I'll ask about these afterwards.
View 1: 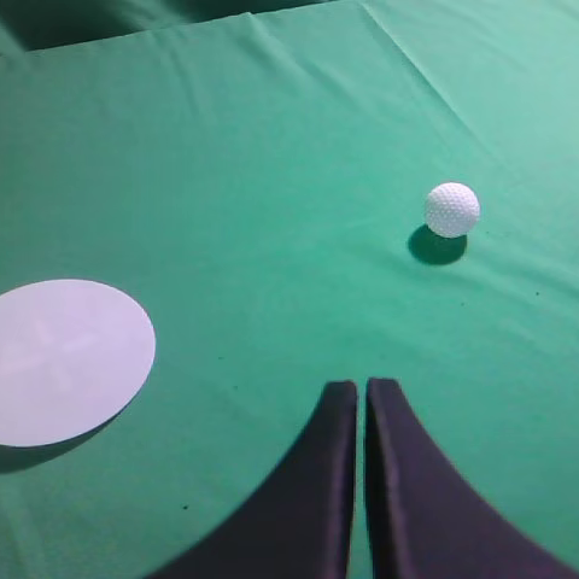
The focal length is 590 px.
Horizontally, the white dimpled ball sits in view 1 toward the right.
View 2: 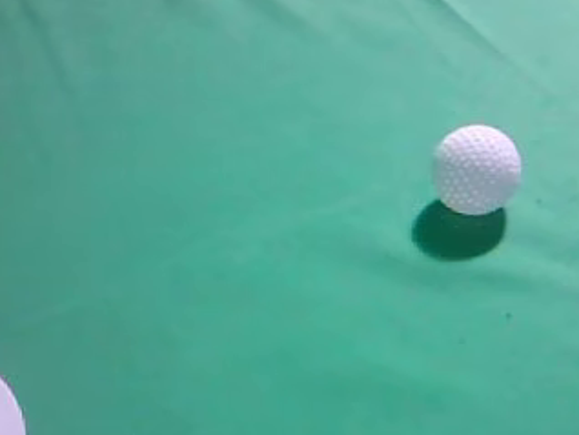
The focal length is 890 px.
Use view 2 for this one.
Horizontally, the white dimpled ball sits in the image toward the right.
